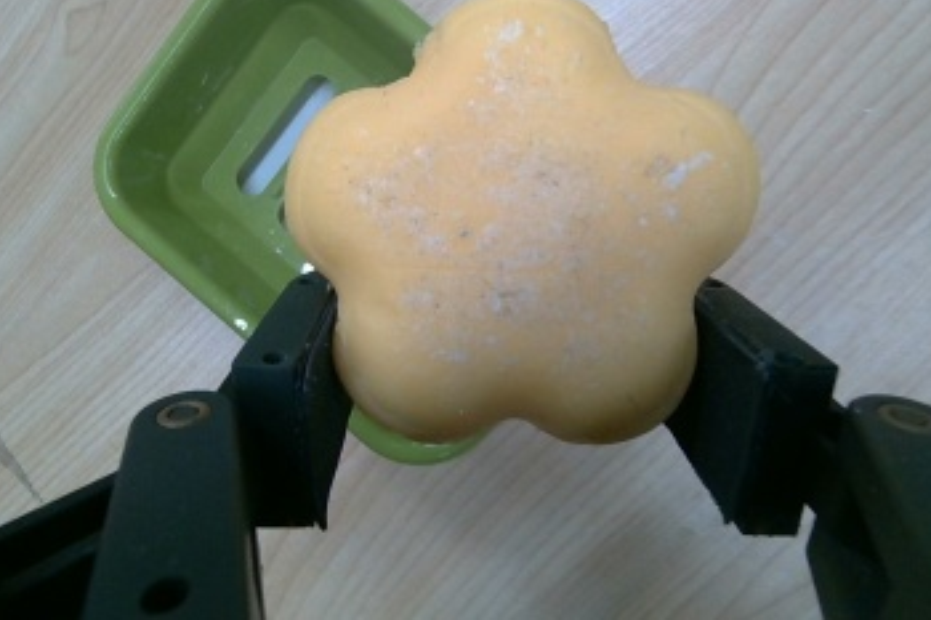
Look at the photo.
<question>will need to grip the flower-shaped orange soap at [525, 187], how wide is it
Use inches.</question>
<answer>approximately 2.3in</answer>
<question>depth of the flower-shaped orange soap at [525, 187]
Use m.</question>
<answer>approximately 0.070m</answer>
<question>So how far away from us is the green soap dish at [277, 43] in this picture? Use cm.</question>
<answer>approximately 15.8cm</answer>
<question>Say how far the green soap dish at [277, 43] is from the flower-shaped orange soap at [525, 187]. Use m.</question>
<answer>approximately 0.118m</answer>
